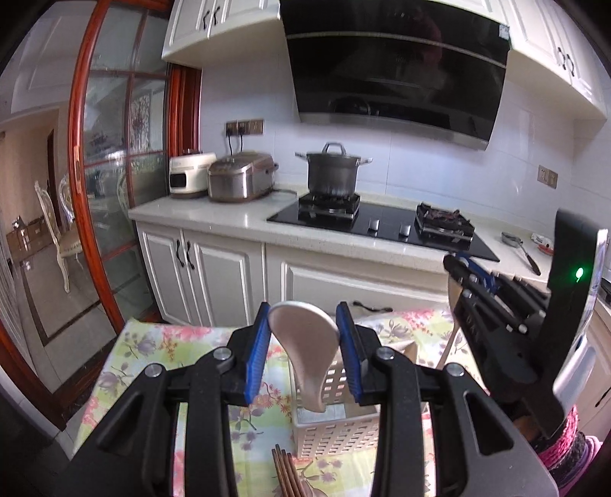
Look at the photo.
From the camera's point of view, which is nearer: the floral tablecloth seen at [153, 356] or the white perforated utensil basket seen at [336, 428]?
the white perforated utensil basket

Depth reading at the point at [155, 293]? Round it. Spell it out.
one hundred fourteen centimetres

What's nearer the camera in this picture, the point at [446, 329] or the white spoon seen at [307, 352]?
the white spoon seen at [307, 352]

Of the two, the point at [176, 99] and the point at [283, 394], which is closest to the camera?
the point at [283, 394]

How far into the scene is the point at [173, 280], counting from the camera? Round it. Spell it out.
one hundred two centimetres

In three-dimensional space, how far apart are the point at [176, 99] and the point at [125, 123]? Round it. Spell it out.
thirty-nine centimetres

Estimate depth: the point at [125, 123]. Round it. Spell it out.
eighty-seven centimetres

